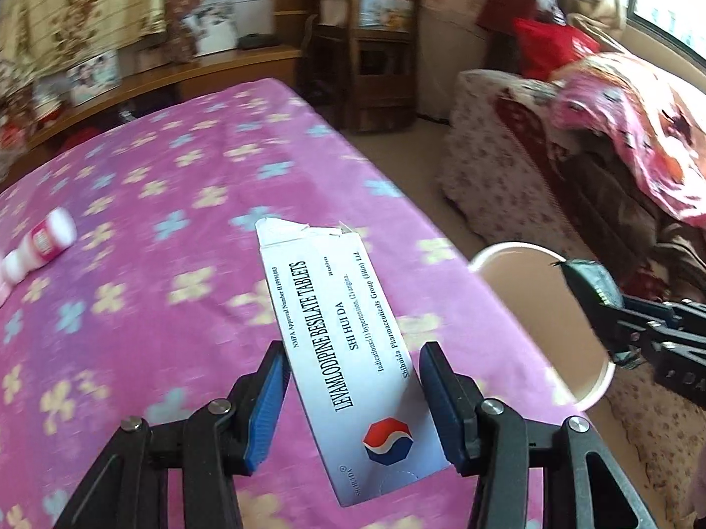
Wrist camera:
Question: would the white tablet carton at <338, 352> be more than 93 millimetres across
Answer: No

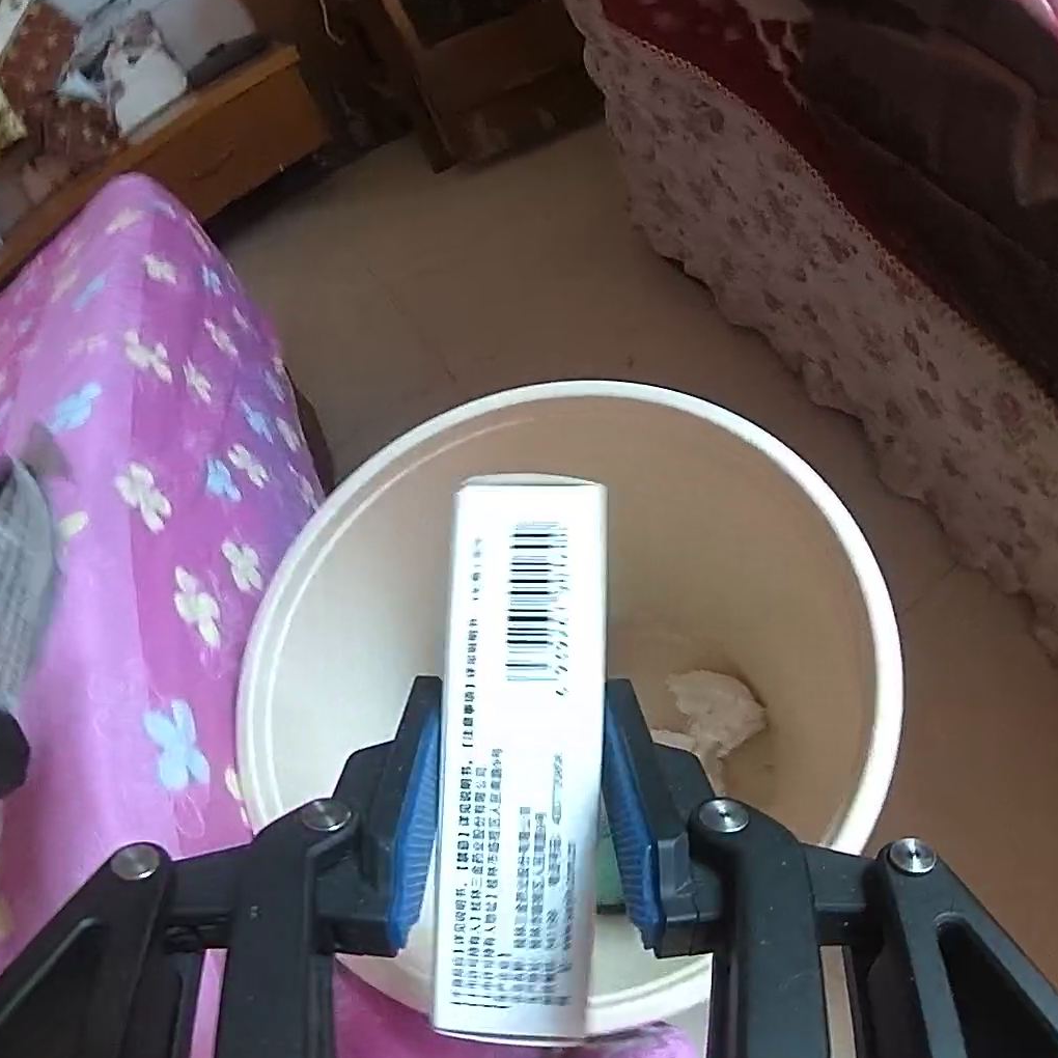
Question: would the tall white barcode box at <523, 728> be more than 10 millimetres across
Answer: Yes

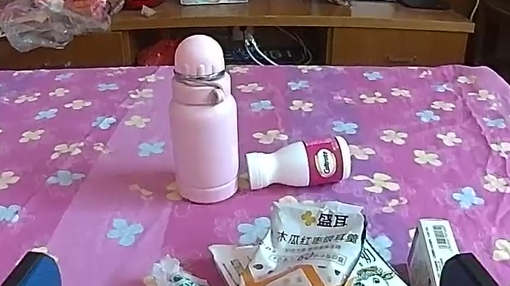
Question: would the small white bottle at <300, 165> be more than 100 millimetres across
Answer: No

